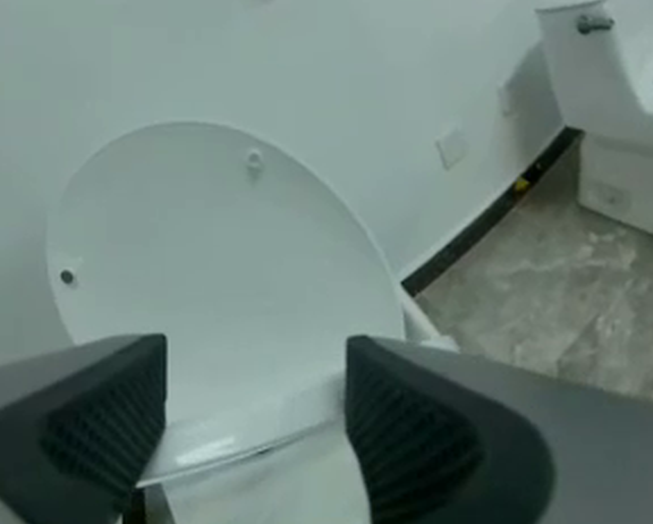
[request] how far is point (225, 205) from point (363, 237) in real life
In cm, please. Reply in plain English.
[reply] It's about 14.4 centimetres.
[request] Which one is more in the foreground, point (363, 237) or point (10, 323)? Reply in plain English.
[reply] Point (363, 237).
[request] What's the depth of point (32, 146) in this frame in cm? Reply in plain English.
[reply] Its depth is about 42.7 centimetres.
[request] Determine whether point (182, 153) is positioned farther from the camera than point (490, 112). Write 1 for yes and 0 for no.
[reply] 0
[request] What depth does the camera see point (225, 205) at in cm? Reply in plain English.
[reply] 32.8 centimetres.
